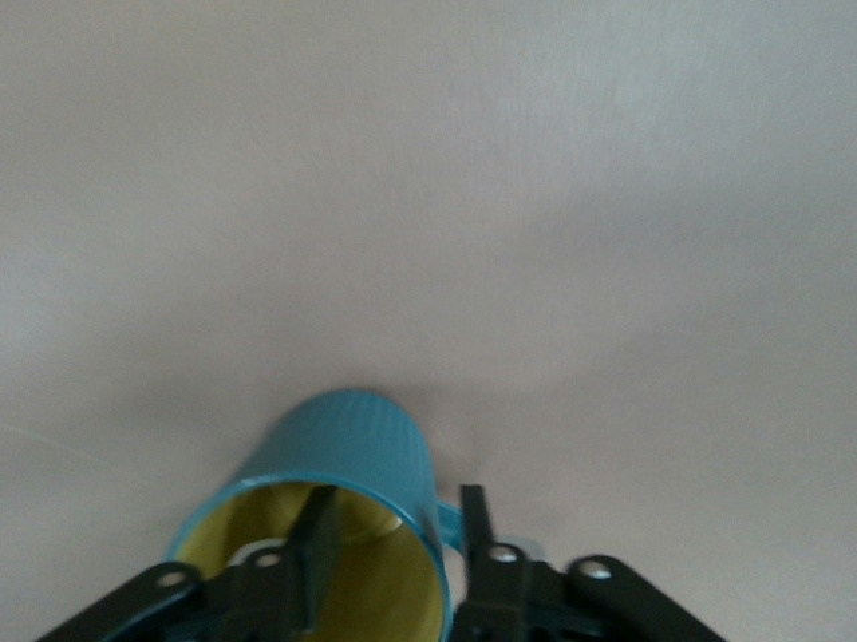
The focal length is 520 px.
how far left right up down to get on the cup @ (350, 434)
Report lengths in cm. 1.7 left, 2.0 up
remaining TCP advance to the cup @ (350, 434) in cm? 1.6
